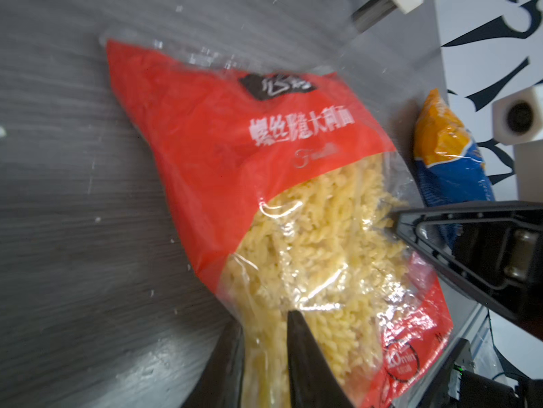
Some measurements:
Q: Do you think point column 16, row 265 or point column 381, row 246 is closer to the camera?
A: point column 16, row 265
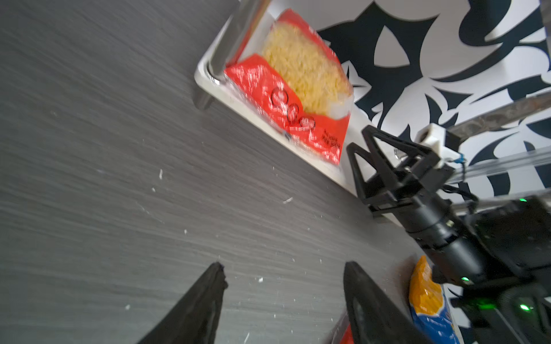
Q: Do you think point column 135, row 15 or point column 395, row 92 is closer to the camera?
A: point column 135, row 15
